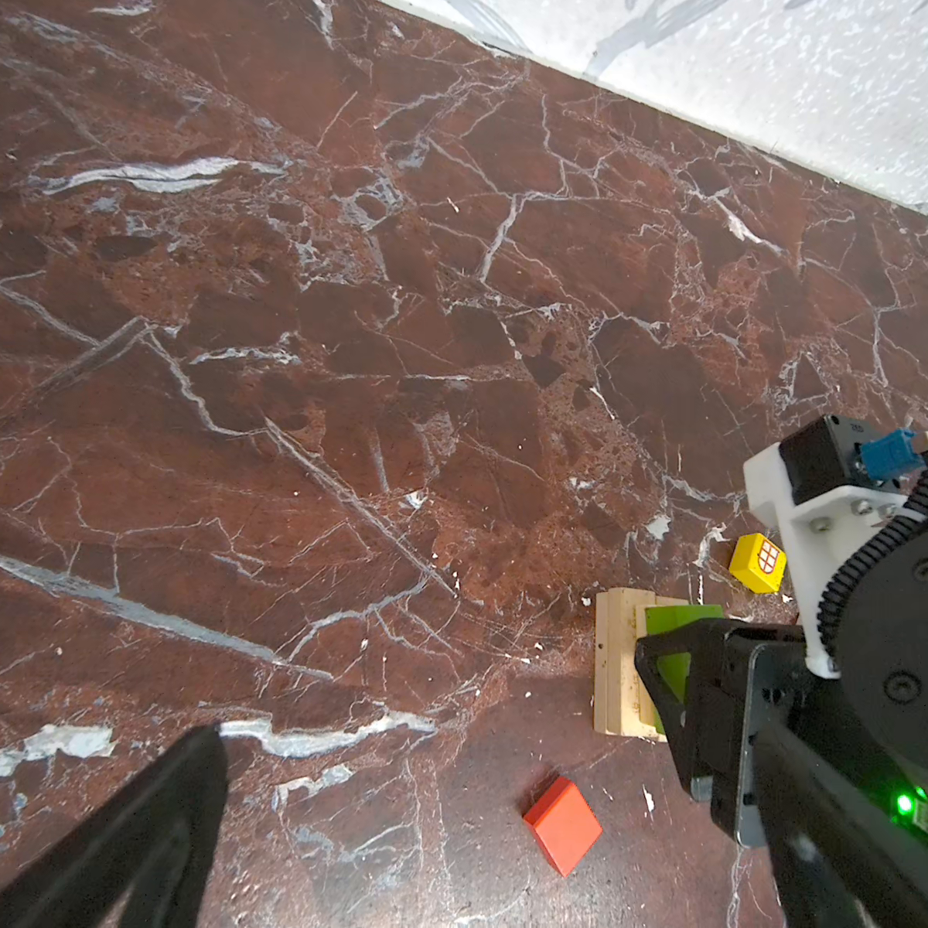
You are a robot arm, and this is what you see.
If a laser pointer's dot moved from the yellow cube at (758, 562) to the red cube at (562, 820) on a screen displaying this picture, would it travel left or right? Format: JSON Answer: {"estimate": "left"}
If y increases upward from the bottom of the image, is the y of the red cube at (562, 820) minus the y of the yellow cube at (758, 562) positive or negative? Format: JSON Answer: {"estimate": "negative"}
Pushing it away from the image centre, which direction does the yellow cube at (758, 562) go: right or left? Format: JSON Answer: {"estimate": "right"}
